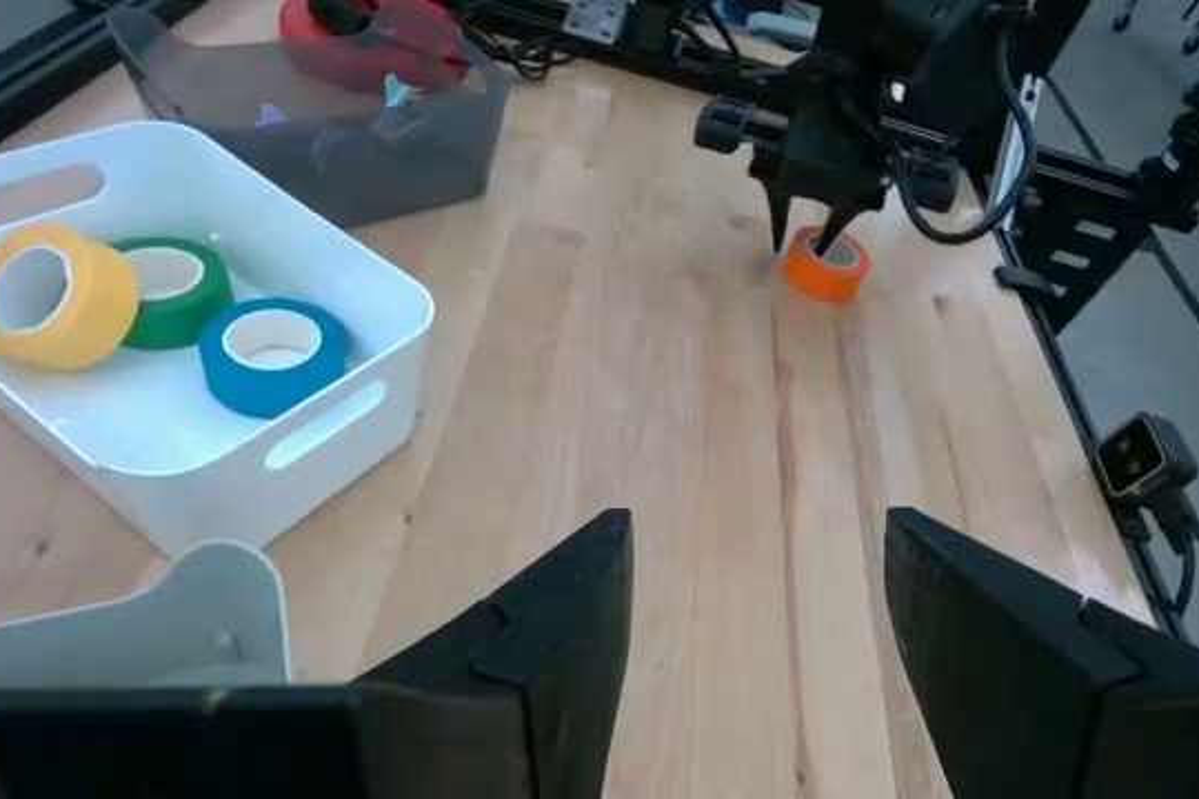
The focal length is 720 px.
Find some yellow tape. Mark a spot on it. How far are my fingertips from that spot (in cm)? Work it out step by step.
Where the fingertips would meet: pixel (753, 532), depth ≈ 11.0 cm
Yellow tape: pixel (52, 285), depth ≈ 32.6 cm
Ahead = object depth - fingertip depth = 32.6 - 11.0 = 21.6 cm
Right of the fingertips ≈ -30.2 cm
Down from the fingertips ≈ -7.5 cm
Distance = √(ahead² + right² + down²) = √(21.6² + (-30.2)² + (-7.5)²) = 37.9 cm
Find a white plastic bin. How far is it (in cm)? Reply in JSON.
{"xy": [205, 473], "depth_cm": 25.4}
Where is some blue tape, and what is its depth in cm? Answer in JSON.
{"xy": [260, 391], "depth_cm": 33.5}
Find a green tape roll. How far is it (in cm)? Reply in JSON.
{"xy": [185, 289], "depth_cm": 35.3}
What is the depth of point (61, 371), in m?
0.333
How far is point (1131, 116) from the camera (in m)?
3.393
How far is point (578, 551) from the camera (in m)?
0.088
